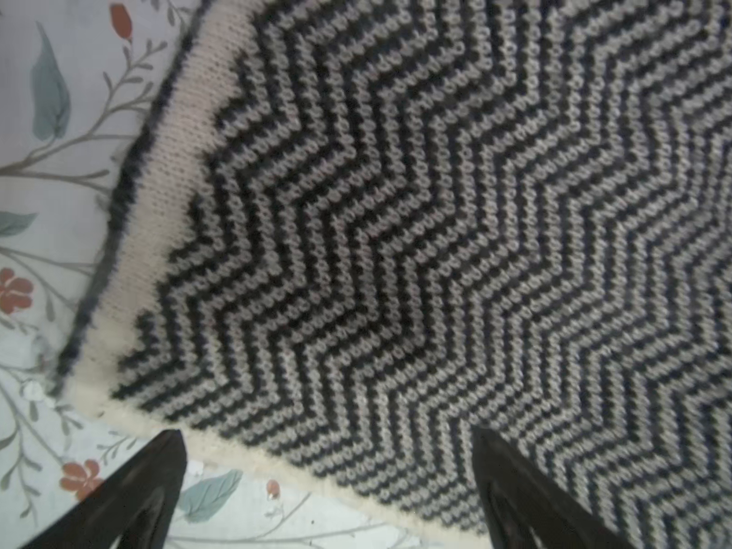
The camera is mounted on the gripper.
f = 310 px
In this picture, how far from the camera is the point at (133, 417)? 11.4 centimeters.
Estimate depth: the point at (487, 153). Estimated at 11.7 centimeters.
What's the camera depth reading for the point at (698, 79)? 12.2 centimeters.
